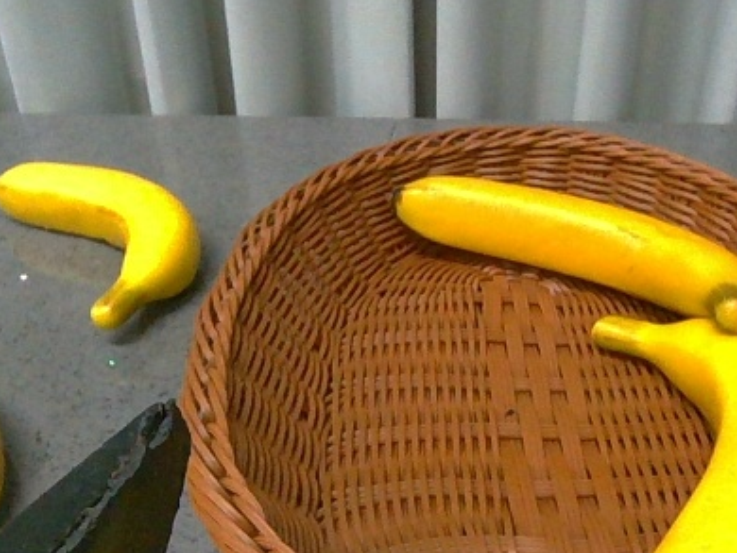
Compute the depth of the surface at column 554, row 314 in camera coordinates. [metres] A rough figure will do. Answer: 0.37 metres.
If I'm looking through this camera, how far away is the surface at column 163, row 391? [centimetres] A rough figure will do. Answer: 34 centimetres.
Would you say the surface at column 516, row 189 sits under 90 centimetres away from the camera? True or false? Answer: True.
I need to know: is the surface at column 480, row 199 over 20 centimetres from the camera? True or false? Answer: True.
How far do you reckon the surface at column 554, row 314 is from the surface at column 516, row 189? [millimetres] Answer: 68 millimetres.
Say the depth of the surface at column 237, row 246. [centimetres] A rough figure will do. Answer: 33 centimetres.
